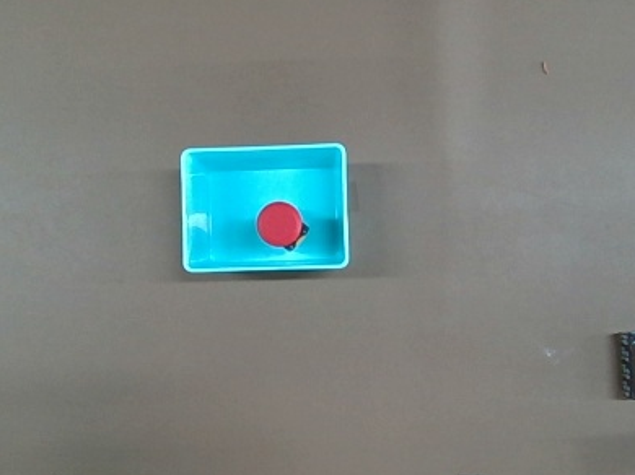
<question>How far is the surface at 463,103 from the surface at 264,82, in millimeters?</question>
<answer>195 millimeters</answer>
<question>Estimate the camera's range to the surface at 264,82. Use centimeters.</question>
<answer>63 centimeters</answer>
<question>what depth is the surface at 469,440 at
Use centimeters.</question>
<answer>60 centimeters</answer>
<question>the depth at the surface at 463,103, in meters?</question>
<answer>0.62 meters</answer>
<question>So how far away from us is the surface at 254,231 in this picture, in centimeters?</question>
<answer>62 centimeters</answer>
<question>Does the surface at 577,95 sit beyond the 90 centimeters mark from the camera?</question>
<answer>no</answer>
